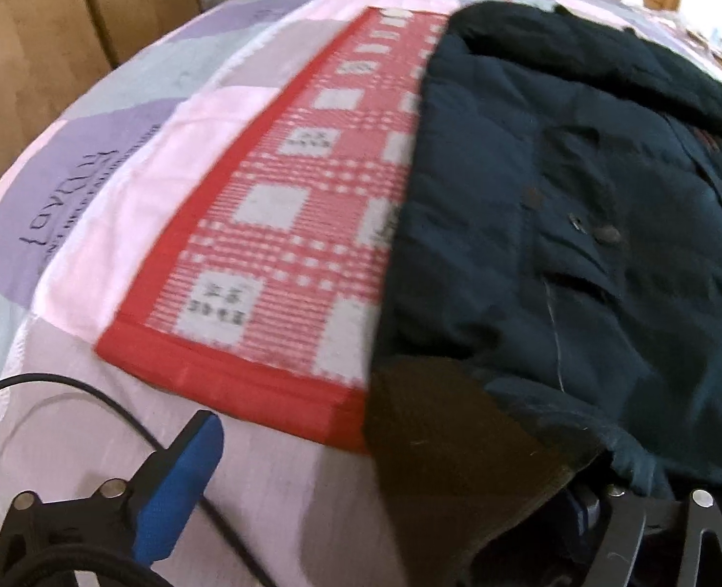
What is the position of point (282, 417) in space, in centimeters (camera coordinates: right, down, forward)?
(-3.2, 5.0, 11.8)

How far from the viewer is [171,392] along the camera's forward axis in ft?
0.403

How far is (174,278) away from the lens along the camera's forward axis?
5.86 inches

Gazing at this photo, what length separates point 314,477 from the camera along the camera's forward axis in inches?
4.26

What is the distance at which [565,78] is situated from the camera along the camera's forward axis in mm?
220

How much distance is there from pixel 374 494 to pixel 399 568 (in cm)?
3.5

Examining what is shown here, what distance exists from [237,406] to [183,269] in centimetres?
8.1

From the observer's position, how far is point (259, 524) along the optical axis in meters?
0.098

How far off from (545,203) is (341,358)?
0.442 ft

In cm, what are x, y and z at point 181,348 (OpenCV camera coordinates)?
(-8.5, 2.5, 13.1)

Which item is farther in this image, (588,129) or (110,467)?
(588,129)

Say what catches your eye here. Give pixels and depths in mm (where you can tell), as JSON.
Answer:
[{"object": "brown hem", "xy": [441, 430]}, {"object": "large dark navy padded coat", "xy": [583, 211], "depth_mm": 146}, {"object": "red-and-white checked mat", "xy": [285, 211], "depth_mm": 168}, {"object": "black cable", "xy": [95, 396]}]

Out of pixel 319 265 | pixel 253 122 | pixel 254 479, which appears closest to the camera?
pixel 254 479

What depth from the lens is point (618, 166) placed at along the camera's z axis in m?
0.147

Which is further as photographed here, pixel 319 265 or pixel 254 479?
pixel 319 265

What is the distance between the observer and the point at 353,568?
8.8 cm

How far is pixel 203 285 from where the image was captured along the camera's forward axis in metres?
0.147

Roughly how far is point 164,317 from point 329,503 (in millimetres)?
117
